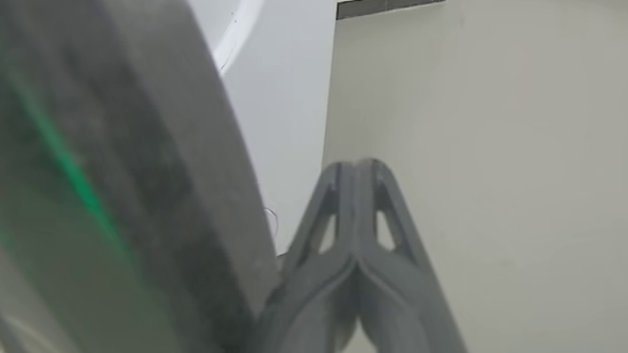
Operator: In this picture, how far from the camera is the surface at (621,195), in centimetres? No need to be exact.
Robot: 88 cm
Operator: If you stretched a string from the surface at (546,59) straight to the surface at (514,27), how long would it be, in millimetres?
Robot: 152 mm
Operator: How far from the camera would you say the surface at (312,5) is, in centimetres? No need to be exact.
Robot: 50 cm
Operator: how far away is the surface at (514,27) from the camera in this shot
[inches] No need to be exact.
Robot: 51 in
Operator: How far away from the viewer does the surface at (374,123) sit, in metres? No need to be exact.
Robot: 0.99 m
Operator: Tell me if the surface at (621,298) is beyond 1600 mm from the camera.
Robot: No
